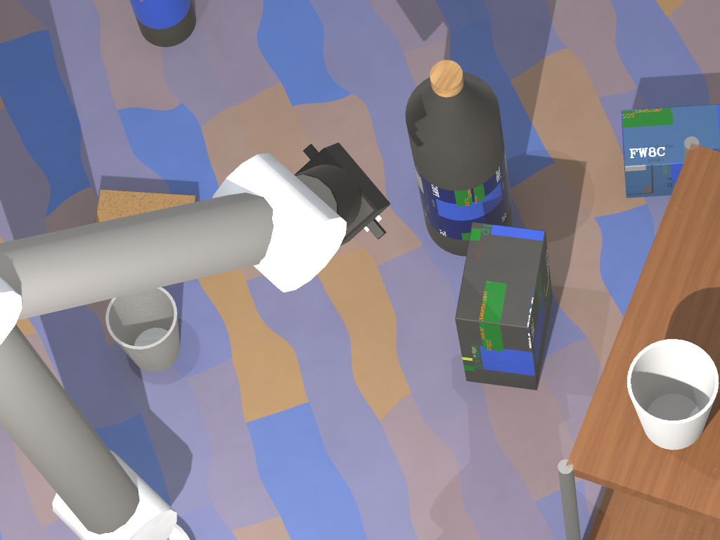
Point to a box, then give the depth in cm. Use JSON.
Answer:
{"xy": [504, 305], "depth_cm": 282.9}

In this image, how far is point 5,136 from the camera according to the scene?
3134mm

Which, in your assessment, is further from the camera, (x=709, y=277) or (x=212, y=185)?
(x=212, y=185)

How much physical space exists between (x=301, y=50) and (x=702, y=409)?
2.378 ft

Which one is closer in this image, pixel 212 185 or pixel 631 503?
pixel 631 503

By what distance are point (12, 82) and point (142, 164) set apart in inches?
6.78

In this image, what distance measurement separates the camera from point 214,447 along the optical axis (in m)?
2.974

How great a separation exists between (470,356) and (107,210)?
40.8cm

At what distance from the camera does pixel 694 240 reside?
8.819ft

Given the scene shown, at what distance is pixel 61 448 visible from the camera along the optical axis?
2501 millimetres

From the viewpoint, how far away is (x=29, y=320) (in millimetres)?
3048

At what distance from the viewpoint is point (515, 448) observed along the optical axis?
294.3 centimetres

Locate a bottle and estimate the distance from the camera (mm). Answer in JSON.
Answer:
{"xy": [458, 155], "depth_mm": 2817}

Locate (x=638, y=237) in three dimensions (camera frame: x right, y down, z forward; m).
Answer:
(0.276, -0.032, 3.019)

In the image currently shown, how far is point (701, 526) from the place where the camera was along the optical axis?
287.5 cm

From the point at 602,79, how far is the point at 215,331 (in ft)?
1.546

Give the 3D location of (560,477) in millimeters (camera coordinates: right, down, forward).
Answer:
(173, 179, 2628)

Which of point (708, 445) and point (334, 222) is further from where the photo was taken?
point (708, 445)

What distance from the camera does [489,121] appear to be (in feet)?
9.233
